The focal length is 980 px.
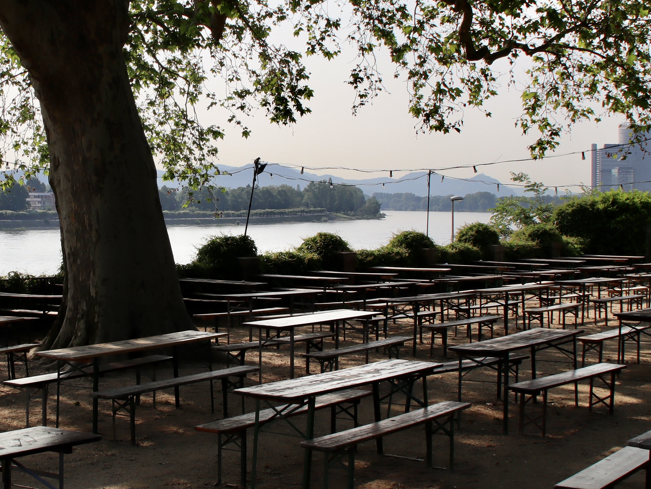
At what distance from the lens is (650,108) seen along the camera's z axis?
1370 centimetres

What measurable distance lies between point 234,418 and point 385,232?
27.9m

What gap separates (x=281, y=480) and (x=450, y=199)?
2930 cm

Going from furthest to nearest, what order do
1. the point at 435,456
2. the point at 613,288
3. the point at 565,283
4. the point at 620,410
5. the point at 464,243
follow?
the point at 464,243 → the point at 613,288 → the point at 565,283 → the point at 620,410 → the point at 435,456

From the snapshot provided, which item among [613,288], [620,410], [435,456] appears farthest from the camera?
[613,288]

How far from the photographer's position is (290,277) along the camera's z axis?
54.3ft

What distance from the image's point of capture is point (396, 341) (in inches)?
369

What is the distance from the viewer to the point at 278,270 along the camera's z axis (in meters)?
18.5

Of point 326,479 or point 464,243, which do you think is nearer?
point 326,479

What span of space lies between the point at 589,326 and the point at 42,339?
758 cm

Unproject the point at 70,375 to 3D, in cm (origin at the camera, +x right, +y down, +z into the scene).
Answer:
(-225, 117, 853)

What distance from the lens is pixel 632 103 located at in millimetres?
13444

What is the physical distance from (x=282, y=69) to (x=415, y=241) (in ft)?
27.3

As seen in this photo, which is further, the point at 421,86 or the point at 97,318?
the point at 421,86

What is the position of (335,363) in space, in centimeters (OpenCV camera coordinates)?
(8, 114, 967)

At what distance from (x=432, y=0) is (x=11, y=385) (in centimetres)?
899

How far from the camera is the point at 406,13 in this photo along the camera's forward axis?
1456 cm

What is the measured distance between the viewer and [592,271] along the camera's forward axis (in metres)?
20.5

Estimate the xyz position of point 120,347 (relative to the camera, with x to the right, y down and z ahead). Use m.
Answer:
(-1.69, 0.86, 8.04)

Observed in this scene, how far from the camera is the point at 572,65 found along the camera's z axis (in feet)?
46.1

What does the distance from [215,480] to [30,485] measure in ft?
4.01

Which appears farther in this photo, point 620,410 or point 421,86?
point 421,86

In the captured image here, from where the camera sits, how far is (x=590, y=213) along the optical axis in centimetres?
2937
